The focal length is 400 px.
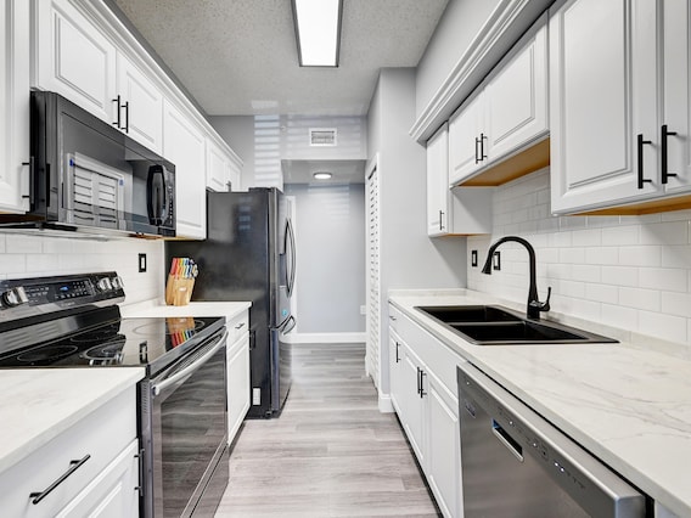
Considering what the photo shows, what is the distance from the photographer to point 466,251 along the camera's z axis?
3.06 meters

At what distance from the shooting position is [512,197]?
2341 millimetres

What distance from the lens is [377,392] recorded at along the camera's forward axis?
3399mm

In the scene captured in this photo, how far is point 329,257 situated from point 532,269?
11.7 ft

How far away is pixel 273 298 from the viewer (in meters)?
2.88

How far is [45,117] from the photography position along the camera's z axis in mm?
1171

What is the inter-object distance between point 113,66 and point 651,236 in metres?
2.14

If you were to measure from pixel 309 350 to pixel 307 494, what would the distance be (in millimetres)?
2846

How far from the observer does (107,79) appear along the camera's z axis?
1.59 metres

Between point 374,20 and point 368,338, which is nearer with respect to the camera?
point 374,20

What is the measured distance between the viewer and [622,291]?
1.49m

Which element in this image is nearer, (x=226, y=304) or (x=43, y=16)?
(x=43, y=16)

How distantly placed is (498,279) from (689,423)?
1791mm

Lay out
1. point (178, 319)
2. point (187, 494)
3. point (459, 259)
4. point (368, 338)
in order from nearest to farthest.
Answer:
point (187, 494) < point (178, 319) < point (459, 259) < point (368, 338)

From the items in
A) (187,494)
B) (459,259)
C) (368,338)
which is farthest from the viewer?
(368,338)

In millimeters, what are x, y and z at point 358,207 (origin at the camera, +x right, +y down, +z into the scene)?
(163, -685, 5276)

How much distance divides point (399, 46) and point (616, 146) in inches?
84.7

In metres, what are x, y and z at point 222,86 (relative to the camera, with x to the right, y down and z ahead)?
(-1.06, -1.47, 3.36)

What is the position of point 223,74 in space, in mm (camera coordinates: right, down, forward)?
(-986, -1482, 3156)

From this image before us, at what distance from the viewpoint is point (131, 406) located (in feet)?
3.75

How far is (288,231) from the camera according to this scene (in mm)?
3209

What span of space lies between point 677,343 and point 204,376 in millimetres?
1720

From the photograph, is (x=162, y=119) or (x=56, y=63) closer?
(x=56, y=63)
